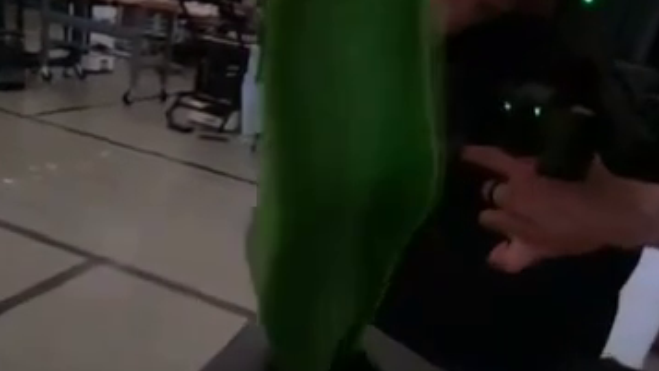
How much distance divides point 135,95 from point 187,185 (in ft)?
6.268

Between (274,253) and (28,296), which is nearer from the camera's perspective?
(274,253)

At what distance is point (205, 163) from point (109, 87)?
180.9cm

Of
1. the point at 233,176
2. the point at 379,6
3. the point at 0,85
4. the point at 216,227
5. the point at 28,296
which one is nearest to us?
the point at 379,6

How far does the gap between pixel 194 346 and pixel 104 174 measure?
181.7 centimetres

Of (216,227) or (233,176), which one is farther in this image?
(233,176)

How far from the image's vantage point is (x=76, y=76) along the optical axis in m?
5.427

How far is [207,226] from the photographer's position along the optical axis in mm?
3188

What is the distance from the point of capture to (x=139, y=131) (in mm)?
4582

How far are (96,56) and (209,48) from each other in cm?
115.8

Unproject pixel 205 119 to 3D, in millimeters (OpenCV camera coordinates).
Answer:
(-1049, -554, 5037)

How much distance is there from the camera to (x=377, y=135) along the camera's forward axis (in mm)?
75

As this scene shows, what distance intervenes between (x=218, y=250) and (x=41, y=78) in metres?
3.333

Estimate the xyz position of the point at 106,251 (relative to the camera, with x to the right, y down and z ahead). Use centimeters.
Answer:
(-102.7, 30.3, 263.8)

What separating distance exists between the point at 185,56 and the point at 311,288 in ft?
17.703

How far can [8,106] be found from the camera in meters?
4.476

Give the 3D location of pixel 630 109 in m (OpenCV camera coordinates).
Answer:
(0.149, -0.037, 0.323)

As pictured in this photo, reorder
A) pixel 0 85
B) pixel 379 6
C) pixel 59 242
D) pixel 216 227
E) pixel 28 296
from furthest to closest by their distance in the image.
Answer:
pixel 0 85 → pixel 216 227 → pixel 59 242 → pixel 28 296 → pixel 379 6

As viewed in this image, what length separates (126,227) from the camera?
2.921 metres

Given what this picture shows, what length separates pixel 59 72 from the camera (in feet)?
17.260

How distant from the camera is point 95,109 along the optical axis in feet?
16.150

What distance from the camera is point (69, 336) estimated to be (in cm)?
198.7

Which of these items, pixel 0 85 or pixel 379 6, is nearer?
pixel 379 6
